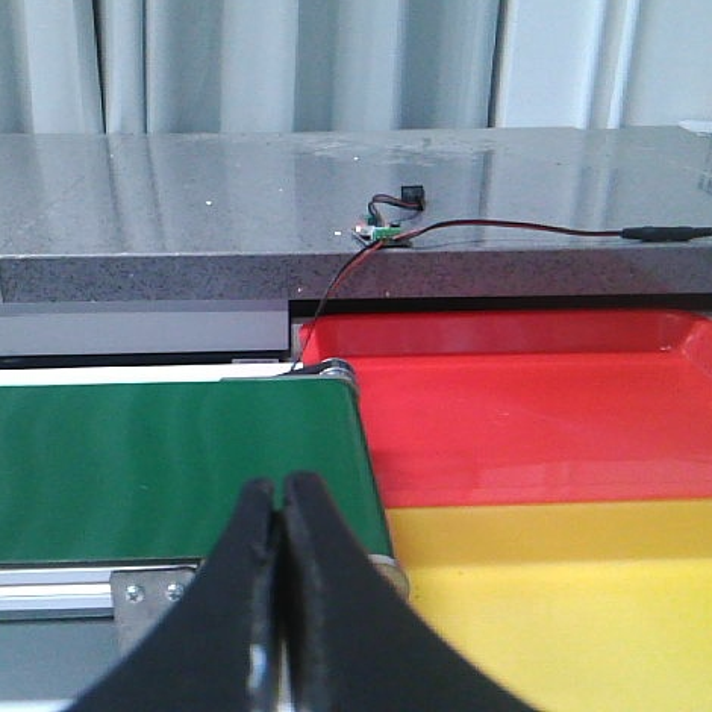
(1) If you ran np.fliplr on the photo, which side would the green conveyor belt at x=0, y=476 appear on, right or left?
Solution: right
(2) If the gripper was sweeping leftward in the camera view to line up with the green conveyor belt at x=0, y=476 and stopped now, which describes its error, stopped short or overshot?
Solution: stopped short
